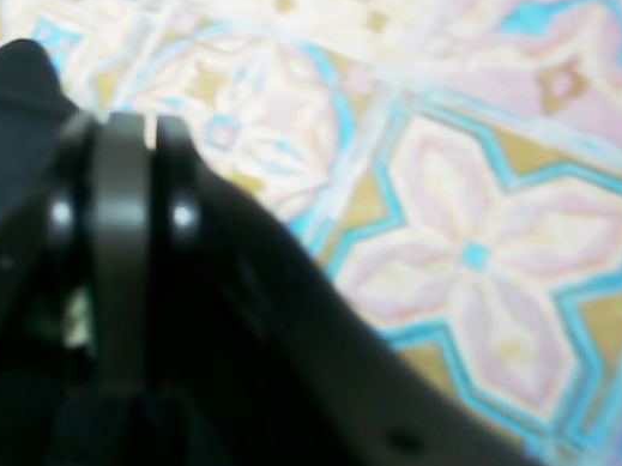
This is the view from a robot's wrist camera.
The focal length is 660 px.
| true distance the spot at pixel (162,94) to the spot at pixel (327,122) (millimetres) | 62 |
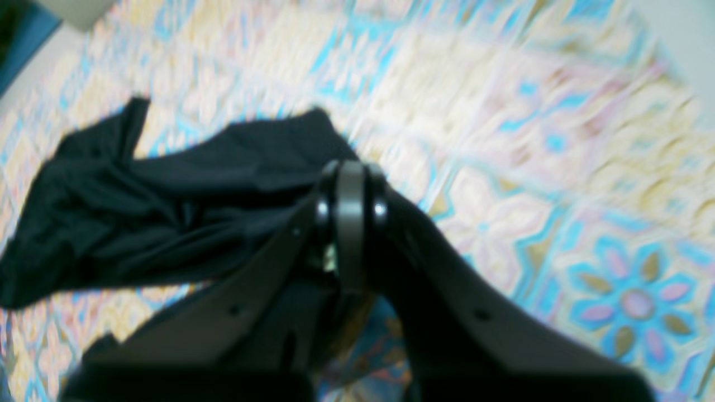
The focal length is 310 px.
| true distance the spot at pixel (4,382) to the spot at pixel (21,104) (millimetres) | 521 |
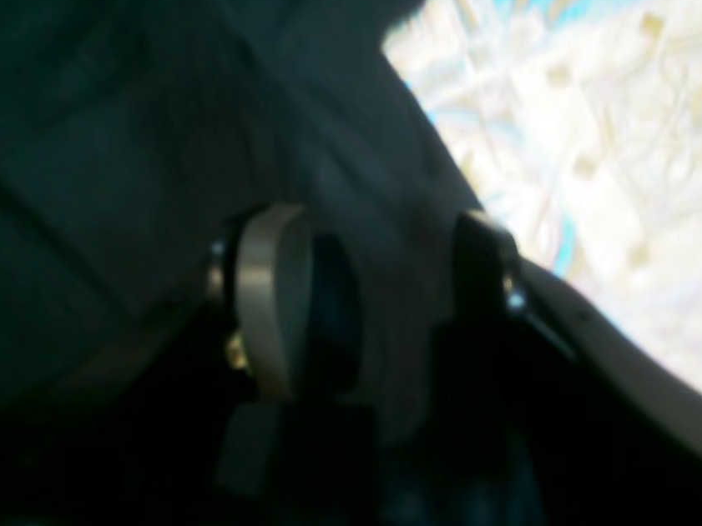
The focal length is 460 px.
| true distance the spot at pixel (69,393) to the spot at pixel (363,147) (millimetres) | 100 |
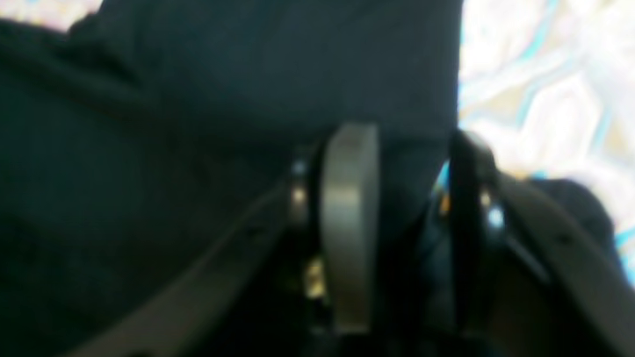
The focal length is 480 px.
| true distance the spot at pixel (230,203) to the spot at pixel (443,26) (millimetres) | 105 |
